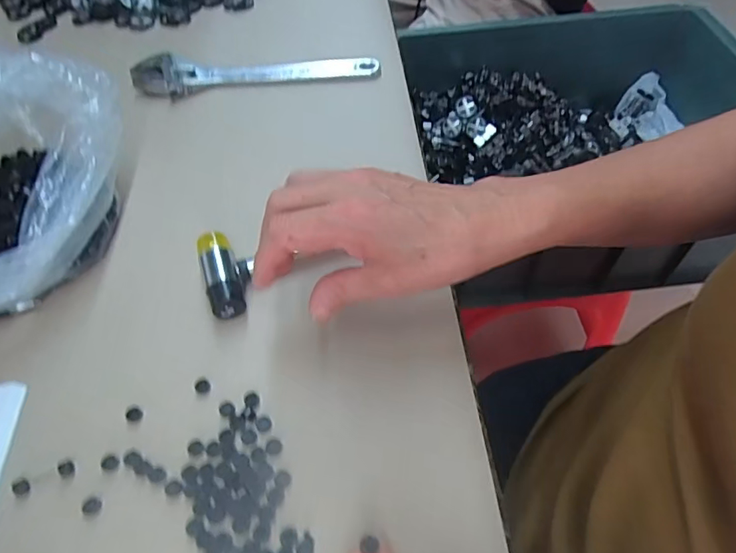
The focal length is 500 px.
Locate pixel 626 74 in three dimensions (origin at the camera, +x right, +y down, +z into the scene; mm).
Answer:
(382, -298, 737)

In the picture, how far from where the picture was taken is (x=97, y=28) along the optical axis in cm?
57.0

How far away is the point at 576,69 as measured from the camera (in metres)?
0.72

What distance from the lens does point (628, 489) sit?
23.9cm

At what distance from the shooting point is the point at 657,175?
0.31m

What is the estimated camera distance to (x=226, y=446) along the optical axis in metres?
0.28

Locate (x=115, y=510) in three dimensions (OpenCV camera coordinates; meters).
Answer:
(-0.137, 0.126, 0.269)

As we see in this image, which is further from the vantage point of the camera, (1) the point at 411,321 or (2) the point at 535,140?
(2) the point at 535,140

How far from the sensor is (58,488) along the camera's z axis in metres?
0.28

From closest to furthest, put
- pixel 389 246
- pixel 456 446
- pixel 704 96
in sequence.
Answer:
pixel 389 246
pixel 456 446
pixel 704 96

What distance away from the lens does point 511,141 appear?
0.60 m

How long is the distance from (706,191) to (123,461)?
38.2cm

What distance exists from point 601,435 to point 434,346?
0.10m

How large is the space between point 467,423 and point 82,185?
298mm

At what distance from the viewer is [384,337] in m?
0.32

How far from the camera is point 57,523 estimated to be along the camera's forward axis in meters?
0.27

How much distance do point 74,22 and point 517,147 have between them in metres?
0.54

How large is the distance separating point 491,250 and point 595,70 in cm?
60.8

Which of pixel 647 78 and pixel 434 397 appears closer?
pixel 434 397

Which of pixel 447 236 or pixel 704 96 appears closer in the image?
pixel 447 236

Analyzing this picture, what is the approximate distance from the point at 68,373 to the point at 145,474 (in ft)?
0.31

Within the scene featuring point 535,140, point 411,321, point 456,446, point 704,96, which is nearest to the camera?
point 456,446

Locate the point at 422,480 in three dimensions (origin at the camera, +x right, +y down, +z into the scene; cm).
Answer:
(3.0, 11.4, 27.8)
